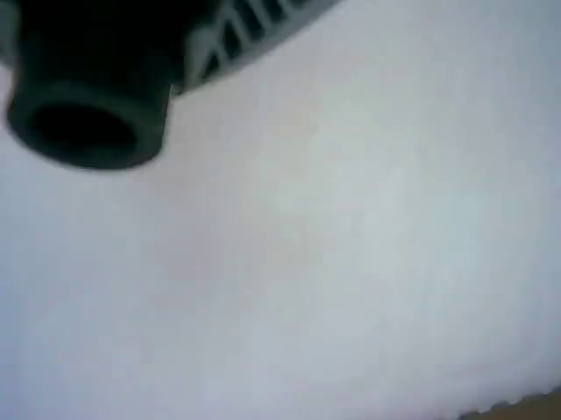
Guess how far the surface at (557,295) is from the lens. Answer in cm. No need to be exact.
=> about 19 cm
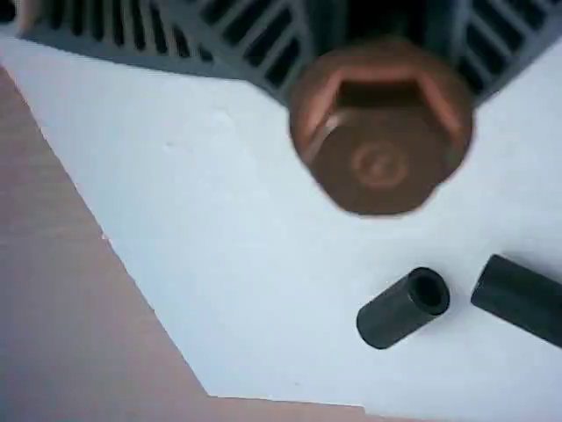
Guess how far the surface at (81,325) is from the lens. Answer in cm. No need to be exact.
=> about 18 cm
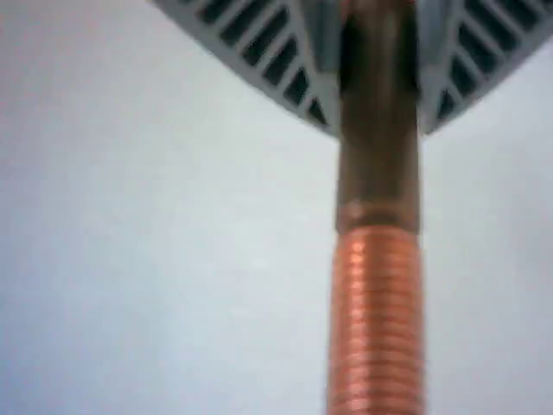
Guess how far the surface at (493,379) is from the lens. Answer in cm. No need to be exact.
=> about 24 cm
